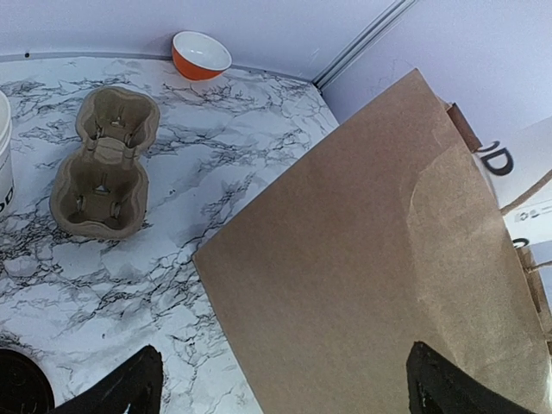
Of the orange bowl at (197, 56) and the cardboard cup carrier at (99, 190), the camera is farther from the orange bowl.
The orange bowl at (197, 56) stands 0.06 meters high.
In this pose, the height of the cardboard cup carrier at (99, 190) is 0.05 meters.
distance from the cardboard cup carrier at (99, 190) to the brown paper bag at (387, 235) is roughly 0.31 meters
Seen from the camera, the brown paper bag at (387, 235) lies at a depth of 0.16 meters.
